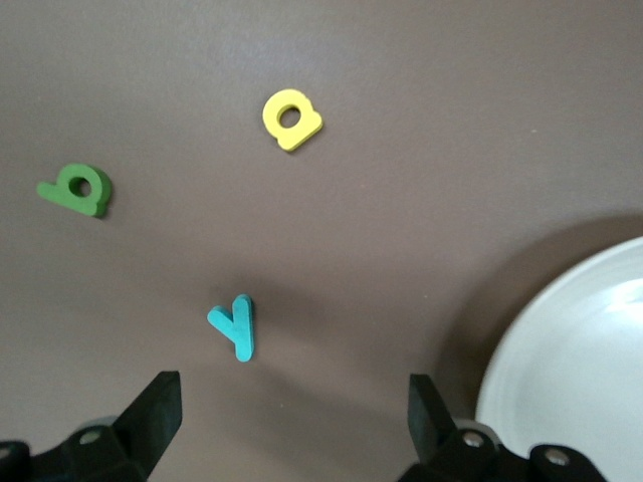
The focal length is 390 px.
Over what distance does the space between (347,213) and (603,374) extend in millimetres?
159

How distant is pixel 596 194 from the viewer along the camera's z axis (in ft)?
0.64

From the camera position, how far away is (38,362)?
0.713 ft

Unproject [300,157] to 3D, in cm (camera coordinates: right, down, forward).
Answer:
(-1.2, -4.3, 19.7)

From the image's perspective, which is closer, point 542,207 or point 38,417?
point 542,207

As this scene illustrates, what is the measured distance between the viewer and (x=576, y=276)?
0.579 feet

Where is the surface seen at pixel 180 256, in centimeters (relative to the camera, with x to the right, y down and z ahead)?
(-7.6, 0.7, 20.6)

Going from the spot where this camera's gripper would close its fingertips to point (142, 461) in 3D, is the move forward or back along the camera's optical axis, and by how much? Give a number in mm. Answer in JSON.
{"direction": "back", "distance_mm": 47}

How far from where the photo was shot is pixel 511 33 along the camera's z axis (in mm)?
186

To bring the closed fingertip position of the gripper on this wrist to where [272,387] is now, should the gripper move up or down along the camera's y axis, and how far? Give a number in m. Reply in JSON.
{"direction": "down", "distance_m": 0.020}

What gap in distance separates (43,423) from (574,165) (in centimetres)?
32.2

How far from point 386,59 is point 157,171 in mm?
129

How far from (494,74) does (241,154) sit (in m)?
0.13

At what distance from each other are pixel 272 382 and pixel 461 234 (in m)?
0.13

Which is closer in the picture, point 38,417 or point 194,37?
point 194,37

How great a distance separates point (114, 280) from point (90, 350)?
44mm

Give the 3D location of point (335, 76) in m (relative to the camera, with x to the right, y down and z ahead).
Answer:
(0.005, -0.082, 0.191)

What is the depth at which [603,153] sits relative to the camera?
19.2cm

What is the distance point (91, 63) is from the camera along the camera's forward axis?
0.636ft

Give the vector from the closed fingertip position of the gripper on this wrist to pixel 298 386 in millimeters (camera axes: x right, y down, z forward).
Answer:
(-3, 20, 50)

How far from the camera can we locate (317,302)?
20.7 cm

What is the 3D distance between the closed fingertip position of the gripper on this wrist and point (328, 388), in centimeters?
5.6

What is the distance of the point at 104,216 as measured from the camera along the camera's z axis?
20.5 centimetres

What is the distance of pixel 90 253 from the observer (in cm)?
20.8
